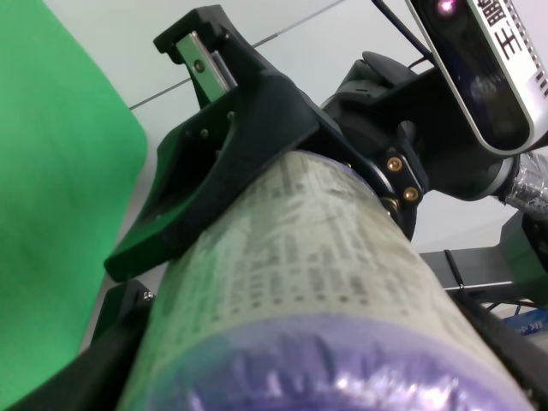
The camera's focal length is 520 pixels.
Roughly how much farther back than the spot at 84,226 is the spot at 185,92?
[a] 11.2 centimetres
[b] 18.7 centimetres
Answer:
[b]
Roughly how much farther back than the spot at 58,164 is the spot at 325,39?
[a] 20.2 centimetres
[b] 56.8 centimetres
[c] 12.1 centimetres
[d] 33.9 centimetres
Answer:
[a]
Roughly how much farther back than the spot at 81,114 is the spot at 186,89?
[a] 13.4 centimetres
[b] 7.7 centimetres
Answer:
[a]
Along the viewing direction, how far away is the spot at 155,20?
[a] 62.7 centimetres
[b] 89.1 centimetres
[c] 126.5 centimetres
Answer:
[a]
